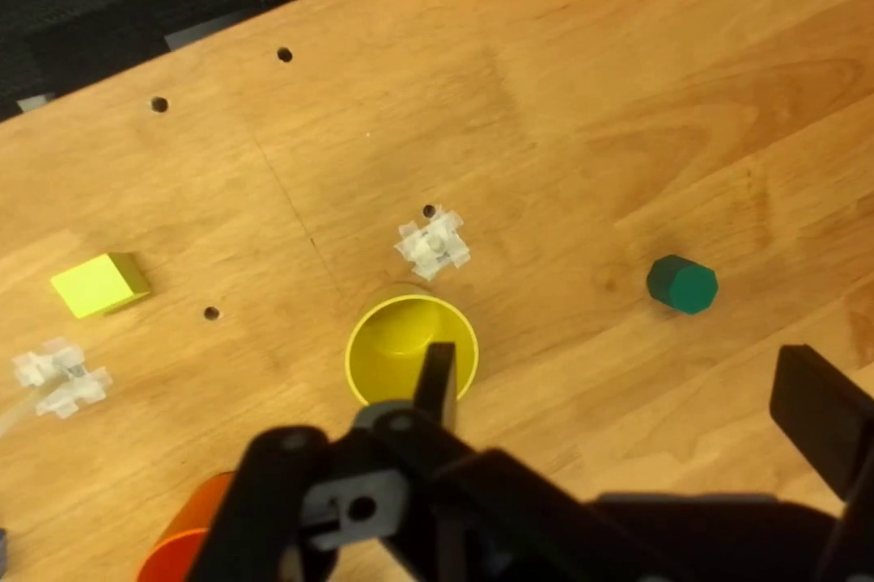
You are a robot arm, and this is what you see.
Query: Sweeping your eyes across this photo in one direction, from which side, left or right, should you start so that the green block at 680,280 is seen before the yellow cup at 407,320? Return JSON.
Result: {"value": "right"}
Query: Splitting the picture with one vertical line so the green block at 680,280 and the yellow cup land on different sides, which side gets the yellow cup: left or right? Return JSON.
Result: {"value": "left"}
